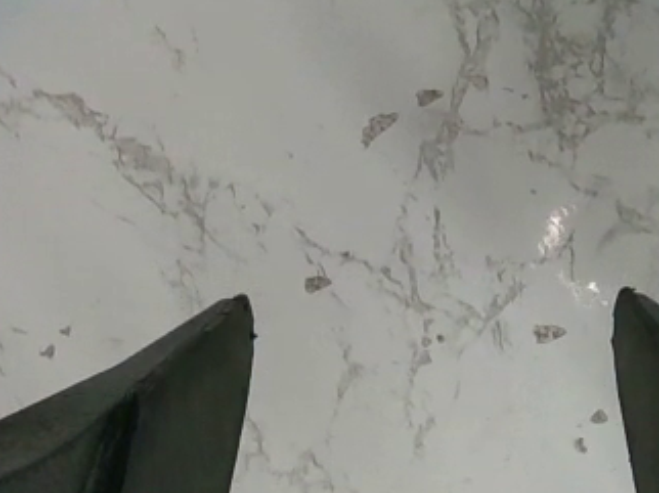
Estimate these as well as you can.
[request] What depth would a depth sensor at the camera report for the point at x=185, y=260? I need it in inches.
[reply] The point at x=185, y=260 sits about 12.5 inches away.
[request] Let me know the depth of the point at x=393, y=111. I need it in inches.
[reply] That's 10.9 inches.
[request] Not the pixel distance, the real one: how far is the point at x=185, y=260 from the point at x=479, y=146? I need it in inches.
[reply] I get 4.9 inches.
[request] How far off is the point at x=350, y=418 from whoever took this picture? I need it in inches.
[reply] Close to 12.0 inches.
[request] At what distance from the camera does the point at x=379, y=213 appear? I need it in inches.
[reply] I'd say 11.2 inches.
